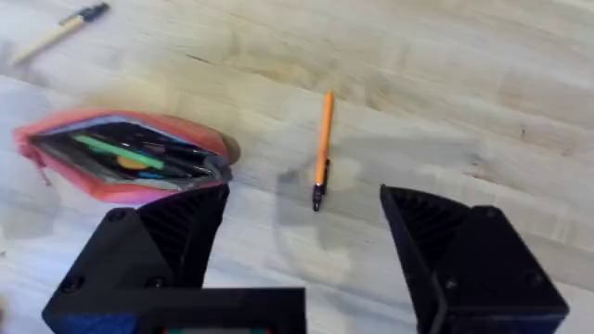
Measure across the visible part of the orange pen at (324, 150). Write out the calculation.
Actual size ≈ 14.6 cm
Endpoints: (317, 211), (331, 91)
Size in pixels = sqrt((331 - 317)^2 + (211 - 91)^2) = 121 px
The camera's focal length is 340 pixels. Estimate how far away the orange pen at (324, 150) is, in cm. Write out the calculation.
Depth = focal length * actual size / size in pixels = 340 * 14.6 / 121 = 41.0 cm
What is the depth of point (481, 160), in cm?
40.5
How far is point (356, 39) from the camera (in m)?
0.413
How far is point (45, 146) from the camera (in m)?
0.346
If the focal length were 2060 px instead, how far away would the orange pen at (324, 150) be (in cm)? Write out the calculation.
Depth = focal length * actual size / size in pixels = 2060 * 14.6 / 121 = 248.6 cm
